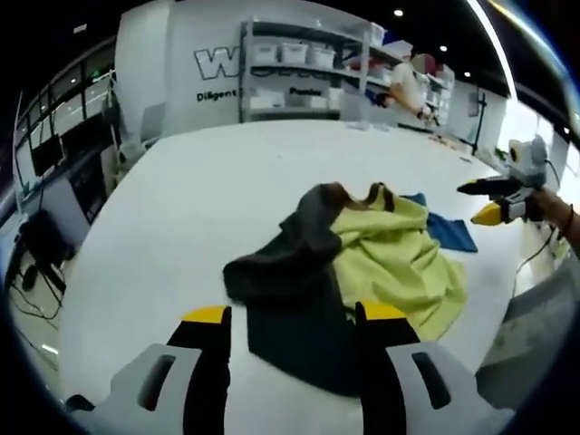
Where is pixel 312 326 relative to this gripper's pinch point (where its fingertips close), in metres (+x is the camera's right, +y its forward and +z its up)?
(0.019, 0.031, -0.049)

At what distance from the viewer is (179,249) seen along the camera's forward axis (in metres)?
0.226

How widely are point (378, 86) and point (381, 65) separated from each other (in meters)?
0.539

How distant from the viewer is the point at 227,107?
2.137 m

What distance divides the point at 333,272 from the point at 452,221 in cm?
31.8

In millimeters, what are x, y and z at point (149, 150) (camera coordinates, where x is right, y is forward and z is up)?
(-619, 622, 286)

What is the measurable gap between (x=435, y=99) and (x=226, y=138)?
4.370 metres

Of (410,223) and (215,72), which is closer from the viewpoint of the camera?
(410,223)

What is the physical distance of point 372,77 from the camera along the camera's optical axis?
220.7 centimetres

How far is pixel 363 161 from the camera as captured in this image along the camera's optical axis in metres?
0.515

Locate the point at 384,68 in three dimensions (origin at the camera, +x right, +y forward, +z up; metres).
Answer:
(1.360, 1.996, 2.231)

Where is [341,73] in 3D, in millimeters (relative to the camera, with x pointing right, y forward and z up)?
(599, 1890, 1816)

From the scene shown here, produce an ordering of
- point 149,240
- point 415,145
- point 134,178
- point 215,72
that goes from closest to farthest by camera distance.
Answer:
point 149,240 < point 134,178 < point 415,145 < point 215,72

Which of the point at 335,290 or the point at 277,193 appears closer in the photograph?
the point at 335,290

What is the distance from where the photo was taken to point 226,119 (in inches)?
87.43

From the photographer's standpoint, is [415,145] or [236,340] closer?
[236,340]

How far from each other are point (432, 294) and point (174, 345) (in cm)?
23.0

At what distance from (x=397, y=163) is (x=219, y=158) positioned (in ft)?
1.775

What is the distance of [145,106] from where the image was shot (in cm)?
141.5

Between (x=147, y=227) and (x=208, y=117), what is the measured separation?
7.978 feet

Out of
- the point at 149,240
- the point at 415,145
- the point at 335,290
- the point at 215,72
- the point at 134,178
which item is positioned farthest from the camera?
the point at 215,72

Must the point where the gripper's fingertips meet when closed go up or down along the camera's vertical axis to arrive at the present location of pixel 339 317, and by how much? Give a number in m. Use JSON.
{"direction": "down", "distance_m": 0.043}

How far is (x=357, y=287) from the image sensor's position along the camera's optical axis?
7.15 inches

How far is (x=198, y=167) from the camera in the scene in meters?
0.442

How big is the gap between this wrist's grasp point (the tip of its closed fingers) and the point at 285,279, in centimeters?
6.8

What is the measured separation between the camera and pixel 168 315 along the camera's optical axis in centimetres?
15.1

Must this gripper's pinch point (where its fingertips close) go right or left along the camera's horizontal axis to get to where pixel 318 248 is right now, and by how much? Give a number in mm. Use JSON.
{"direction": "right", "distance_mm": 28}
